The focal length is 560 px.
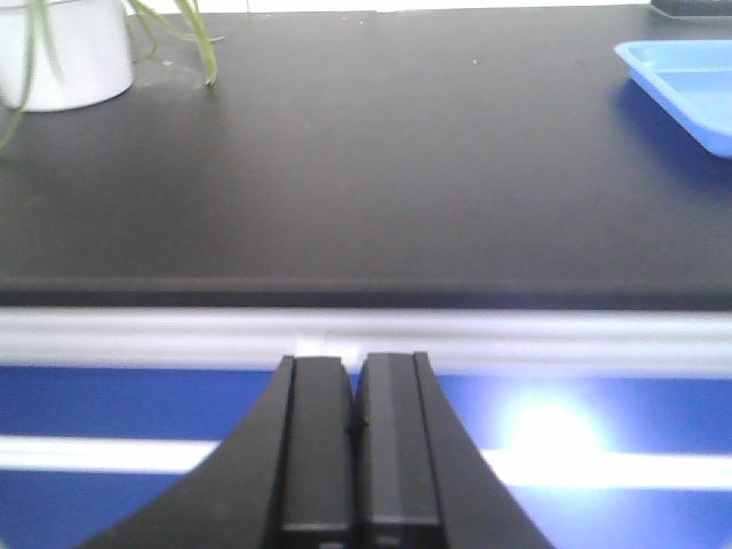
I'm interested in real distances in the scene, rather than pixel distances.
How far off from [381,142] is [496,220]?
0.160m

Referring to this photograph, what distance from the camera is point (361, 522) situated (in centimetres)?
7.7

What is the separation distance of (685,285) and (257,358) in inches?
11.06

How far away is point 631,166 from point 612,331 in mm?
167

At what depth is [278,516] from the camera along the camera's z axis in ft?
0.243

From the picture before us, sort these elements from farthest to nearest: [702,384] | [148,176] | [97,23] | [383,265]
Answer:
1. [97,23]
2. [148,176]
3. [702,384]
4. [383,265]

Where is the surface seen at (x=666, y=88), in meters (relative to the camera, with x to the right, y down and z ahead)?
(0.282, -0.148, 0.518)

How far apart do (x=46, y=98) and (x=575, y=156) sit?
1.737 ft

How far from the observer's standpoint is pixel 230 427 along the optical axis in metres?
0.471

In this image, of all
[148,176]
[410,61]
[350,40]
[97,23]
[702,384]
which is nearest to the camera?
[702,384]

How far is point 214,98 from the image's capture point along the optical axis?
0.626 meters

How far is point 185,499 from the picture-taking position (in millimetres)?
72

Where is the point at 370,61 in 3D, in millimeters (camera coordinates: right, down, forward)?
(18, -243, 724)

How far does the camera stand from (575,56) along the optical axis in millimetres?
712

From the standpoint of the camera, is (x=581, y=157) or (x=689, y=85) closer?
(x=581, y=157)

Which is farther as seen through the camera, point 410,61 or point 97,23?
point 410,61

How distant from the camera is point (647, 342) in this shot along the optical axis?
36.8cm

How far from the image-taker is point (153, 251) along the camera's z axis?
1.281 ft

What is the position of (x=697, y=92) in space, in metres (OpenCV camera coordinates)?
(0.364, -0.170, 0.607)

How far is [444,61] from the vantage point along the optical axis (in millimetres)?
717

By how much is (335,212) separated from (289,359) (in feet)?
1.019

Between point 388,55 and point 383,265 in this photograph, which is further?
point 388,55

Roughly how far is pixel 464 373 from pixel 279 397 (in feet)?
1.050
